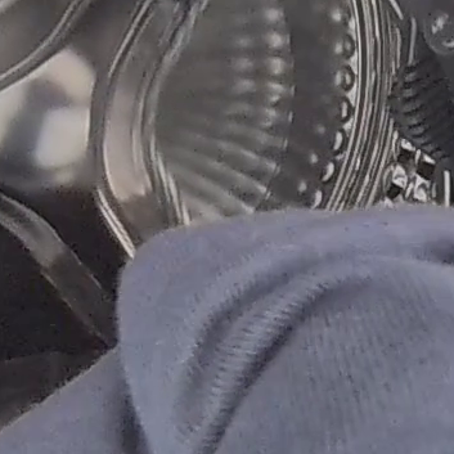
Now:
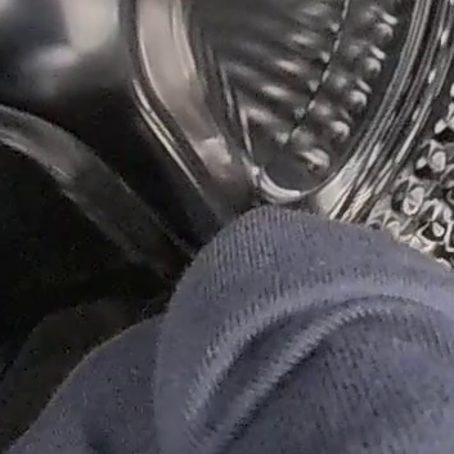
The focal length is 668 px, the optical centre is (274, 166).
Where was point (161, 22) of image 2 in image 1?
[124, 146]
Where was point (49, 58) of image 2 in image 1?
[36, 162]
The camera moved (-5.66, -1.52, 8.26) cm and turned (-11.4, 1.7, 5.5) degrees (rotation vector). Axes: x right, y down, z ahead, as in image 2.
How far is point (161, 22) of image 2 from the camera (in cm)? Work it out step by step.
In image 1: (124, 146)
Lens distortion: small
With the camera's turn undone = (124, 146) rotated by (11.4, -1.7, -5.5) degrees = (91, 26)
Parallax in x = 91 - 161 = -70 px
Pixels from centre = 91 - 274 = -183 px
Depth = (focal length · move right - pixels from centre · move ahead) / parallax = (668 · (-5.66) - (-183) · 8.26) / (-70) = (-3780.88 - (-1511.58)) / (-70) = -2269.3 / (-70) = 32.4 cm
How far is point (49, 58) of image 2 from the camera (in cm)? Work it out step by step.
In image 1: (36, 162)
Lens distortion: too large to triangulate
Depth ≈ 30.8 cm
